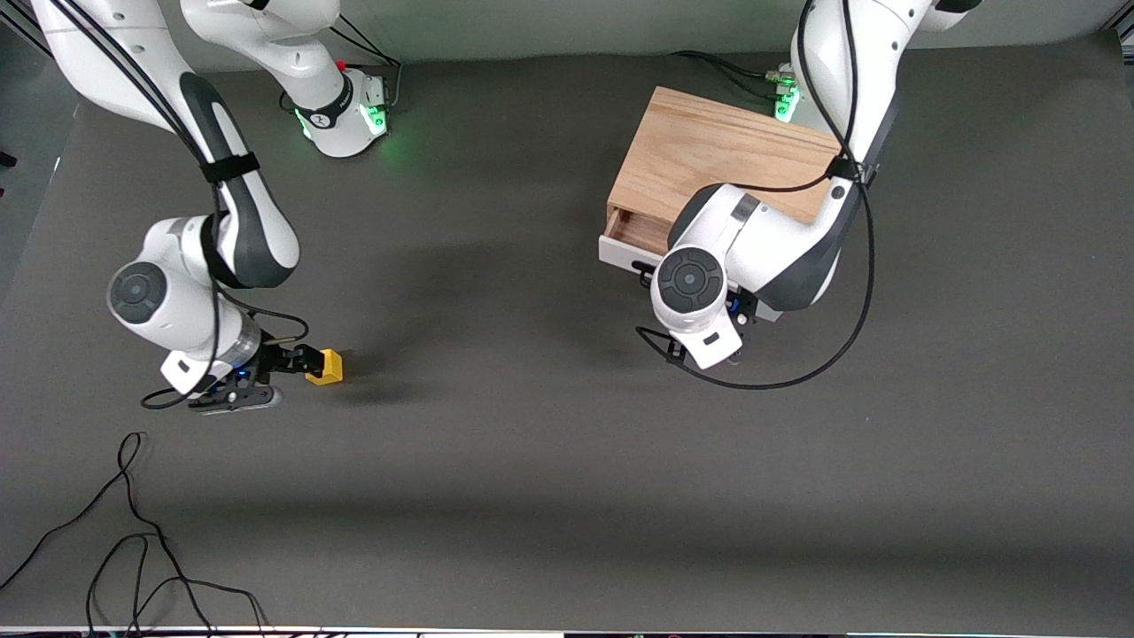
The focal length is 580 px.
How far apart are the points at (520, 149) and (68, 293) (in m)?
0.974
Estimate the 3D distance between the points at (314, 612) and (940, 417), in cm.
112.0
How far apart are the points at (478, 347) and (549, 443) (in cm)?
22.8
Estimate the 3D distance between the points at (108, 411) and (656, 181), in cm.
110.0
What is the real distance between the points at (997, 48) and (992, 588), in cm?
113.6
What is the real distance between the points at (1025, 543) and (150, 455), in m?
1.516
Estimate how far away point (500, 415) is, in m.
1.056
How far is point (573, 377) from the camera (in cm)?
107.7
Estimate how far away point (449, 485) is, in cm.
101.7
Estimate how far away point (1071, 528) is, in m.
0.944
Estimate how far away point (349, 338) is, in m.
1.118
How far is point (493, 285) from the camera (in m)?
1.149
